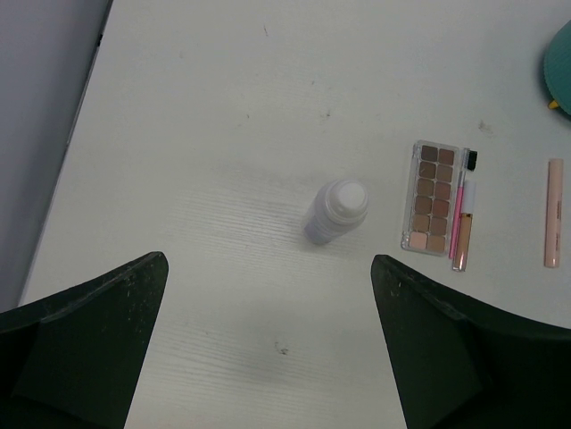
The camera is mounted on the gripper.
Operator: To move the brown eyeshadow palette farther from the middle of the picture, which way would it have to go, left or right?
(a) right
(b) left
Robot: (a) right
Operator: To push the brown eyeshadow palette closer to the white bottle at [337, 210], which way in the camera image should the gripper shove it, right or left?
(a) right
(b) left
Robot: (b) left
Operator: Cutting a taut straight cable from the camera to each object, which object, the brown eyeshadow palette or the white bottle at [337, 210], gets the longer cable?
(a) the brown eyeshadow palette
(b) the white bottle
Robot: (a) the brown eyeshadow palette
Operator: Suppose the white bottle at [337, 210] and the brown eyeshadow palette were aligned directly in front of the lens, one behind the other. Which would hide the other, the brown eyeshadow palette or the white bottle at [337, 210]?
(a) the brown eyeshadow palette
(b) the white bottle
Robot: (b) the white bottle
